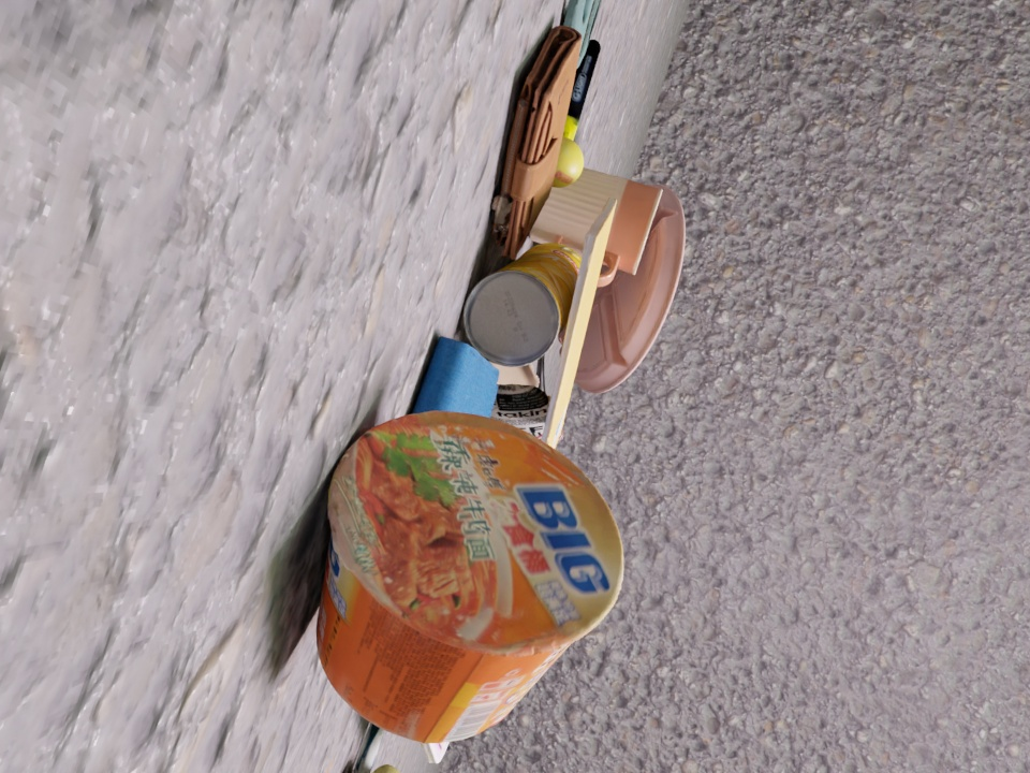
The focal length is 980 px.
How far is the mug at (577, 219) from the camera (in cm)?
91.7
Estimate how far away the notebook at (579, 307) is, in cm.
76.8
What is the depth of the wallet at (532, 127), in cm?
68.5
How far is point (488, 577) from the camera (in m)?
0.457
